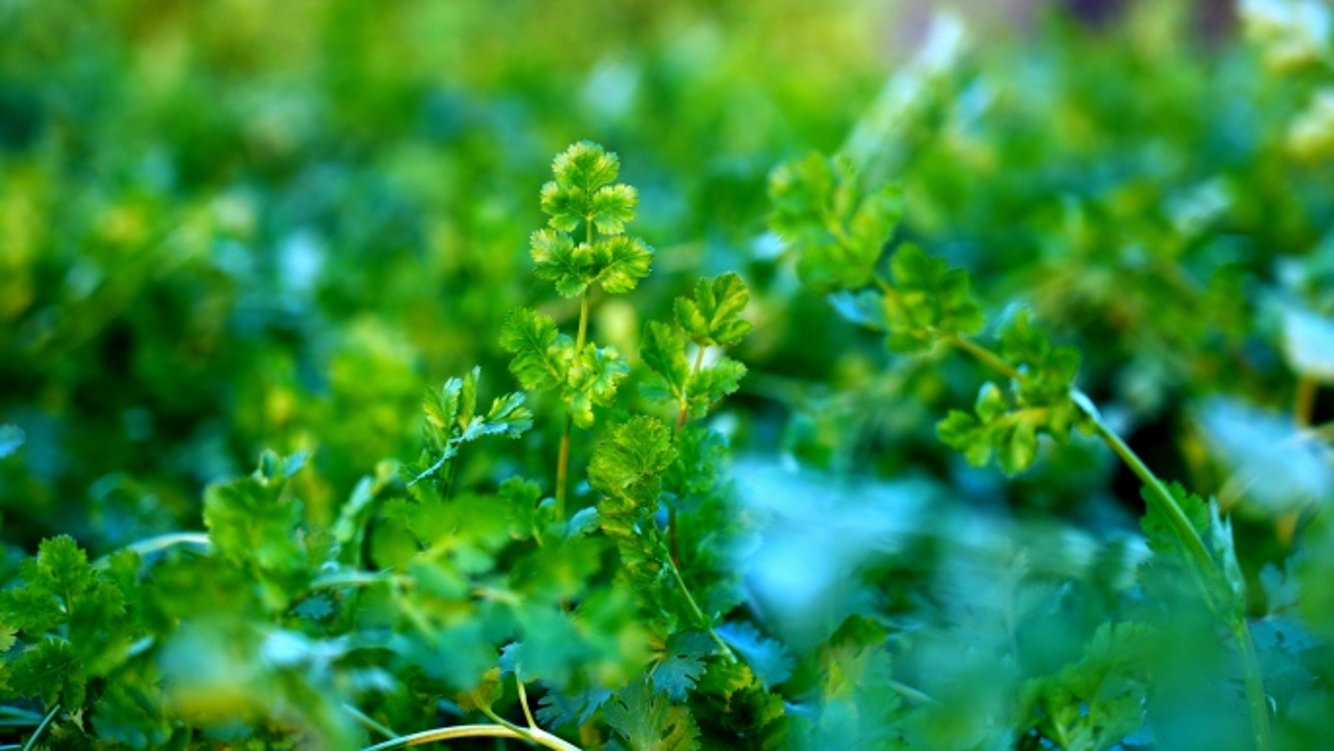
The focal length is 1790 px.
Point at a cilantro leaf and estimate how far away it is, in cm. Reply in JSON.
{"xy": [831, 221], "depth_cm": 53.2}
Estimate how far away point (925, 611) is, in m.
0.511
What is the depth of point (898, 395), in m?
0.674
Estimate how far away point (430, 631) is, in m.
0.404
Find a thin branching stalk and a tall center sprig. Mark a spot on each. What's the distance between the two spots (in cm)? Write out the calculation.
Thin branching stalk: pixel (568, 410), depth ≈ 44.5 cm
Tall center sprig: pixel (576, 277), depth ≈ 44.5 cm
Gap in the image plane ≈ 3.3 cm
Depth gap = 44.5 - 44.5 = 0.0 cm
Total distance = √(gap in the image plane² + depth gap²) = √(3.3² + 0.0²) = 3.3 cm
